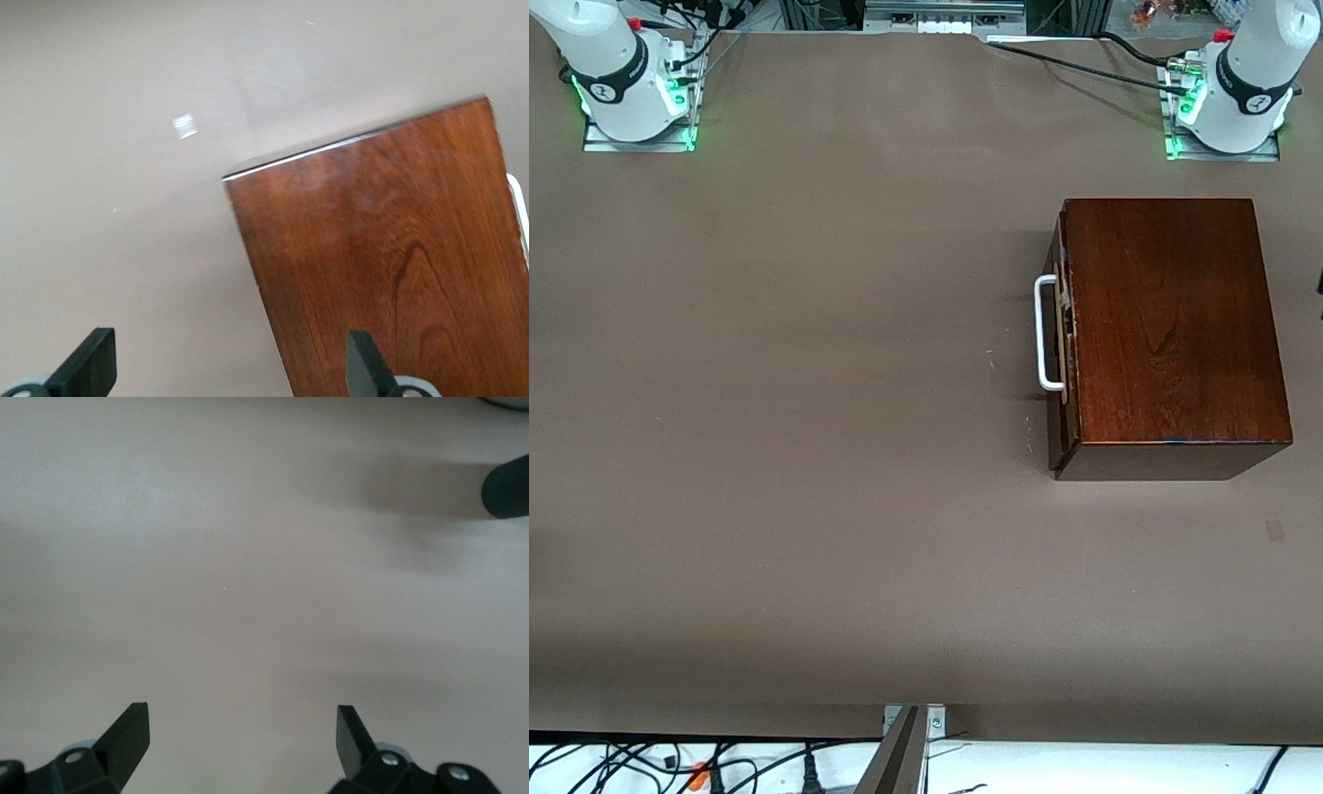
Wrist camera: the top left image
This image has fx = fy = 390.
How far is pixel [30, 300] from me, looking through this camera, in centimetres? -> 60.4
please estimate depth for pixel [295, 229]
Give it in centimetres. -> 37.5
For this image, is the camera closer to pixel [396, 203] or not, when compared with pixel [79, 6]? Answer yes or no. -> yes
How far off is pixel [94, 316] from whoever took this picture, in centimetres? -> 60.7
